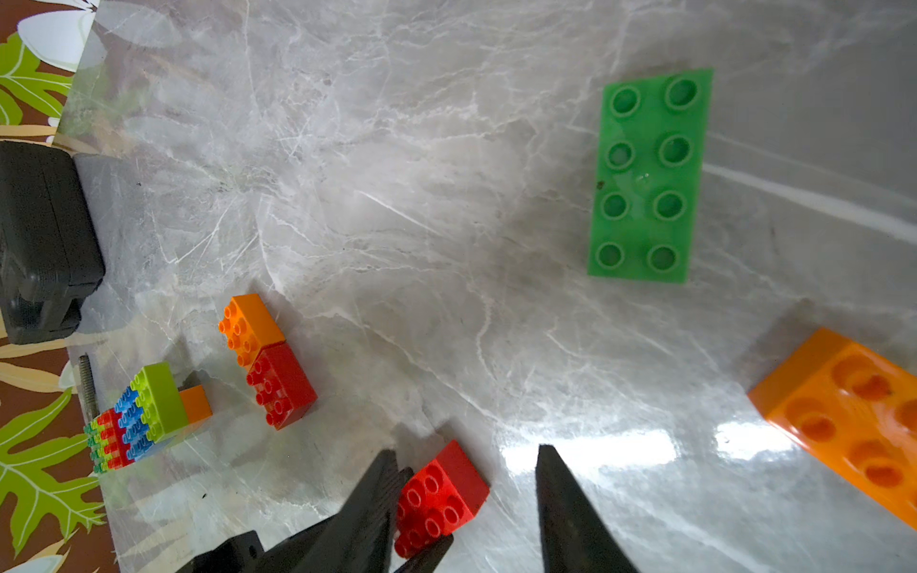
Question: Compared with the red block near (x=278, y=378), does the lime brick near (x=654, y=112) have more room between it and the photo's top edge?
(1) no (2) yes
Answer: 1

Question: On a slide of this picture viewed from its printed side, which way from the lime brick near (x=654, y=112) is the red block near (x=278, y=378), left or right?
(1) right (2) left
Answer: 2

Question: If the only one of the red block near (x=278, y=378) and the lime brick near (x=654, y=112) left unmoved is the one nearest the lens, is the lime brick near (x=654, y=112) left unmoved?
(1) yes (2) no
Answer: 1

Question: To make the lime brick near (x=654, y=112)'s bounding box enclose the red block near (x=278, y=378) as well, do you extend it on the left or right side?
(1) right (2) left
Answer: 2

